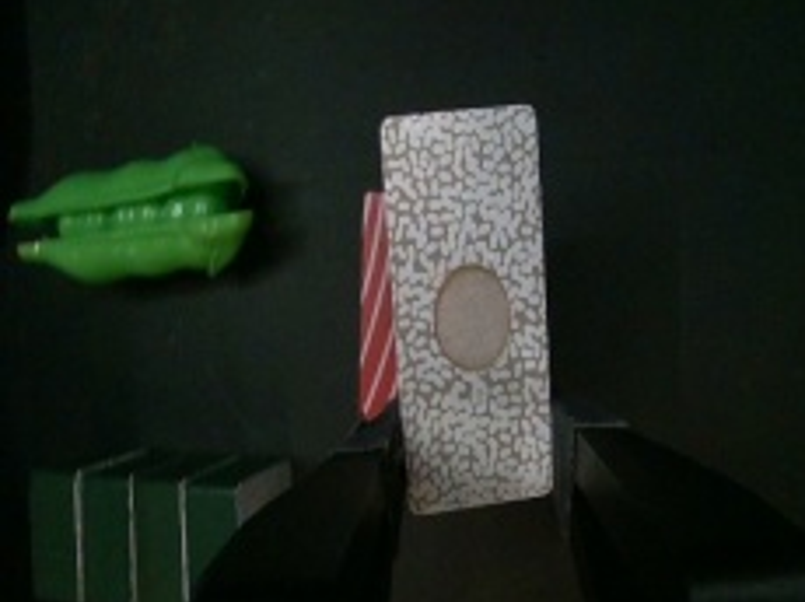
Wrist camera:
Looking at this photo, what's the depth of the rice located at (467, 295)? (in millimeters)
About 125 mm.
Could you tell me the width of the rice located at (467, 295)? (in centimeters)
About 3.4 cm.
